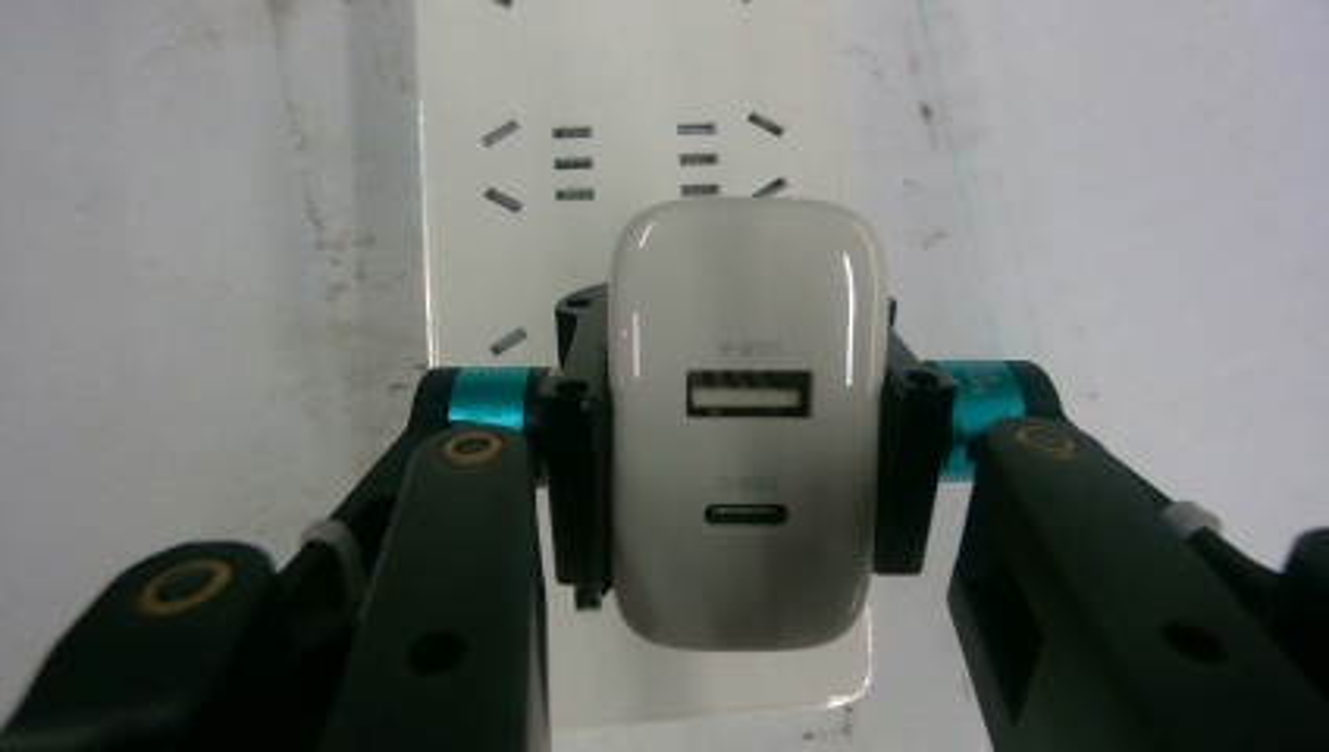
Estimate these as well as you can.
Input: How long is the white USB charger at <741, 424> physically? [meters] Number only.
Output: 0.059
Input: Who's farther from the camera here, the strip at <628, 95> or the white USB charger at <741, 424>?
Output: strip
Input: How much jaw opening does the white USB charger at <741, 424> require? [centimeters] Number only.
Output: 3.3
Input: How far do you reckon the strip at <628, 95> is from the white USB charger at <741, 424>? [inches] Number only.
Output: 3.3
